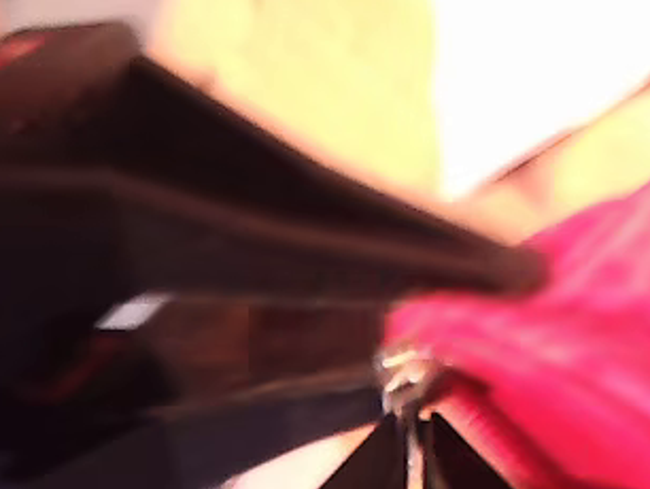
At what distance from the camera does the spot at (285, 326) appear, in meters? The depth of the spot at (285, 326) is 0.156 m.
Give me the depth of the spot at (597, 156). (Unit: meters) Relative to the camera, the spot at (597, 156) sits at a depth of 0.270 m.
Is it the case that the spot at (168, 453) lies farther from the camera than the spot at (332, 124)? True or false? false
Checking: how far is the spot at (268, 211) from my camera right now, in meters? By my estimate, the spot at (268, 211) is 0.159 m from the camera.
